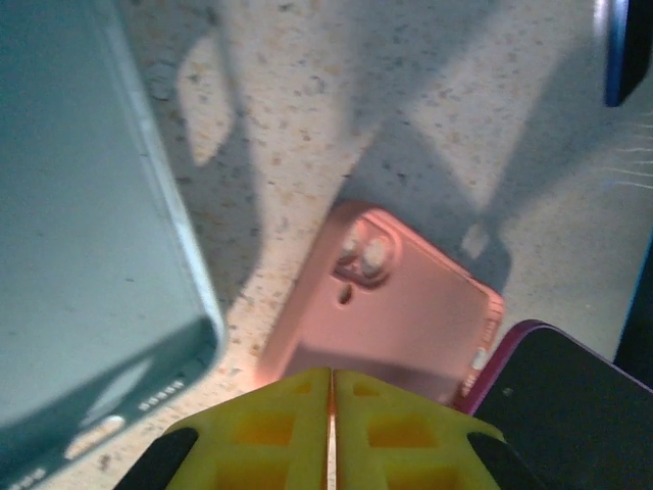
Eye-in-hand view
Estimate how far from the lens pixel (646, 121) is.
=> 376mm
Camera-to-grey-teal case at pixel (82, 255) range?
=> 85mm
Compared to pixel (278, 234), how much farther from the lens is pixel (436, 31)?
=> 26mm
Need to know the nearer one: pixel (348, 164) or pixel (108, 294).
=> pixel (108, 294)
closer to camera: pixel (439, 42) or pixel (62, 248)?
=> pixel (62, 248)
